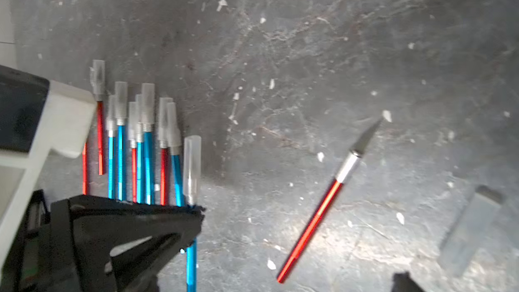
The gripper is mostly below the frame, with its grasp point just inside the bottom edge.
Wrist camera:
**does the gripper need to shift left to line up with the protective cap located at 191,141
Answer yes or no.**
yes

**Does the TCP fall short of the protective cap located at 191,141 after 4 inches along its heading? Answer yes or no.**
yes

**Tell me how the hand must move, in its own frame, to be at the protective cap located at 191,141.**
3.3 inches left, 1.7 inches down and 6.7 inches forward

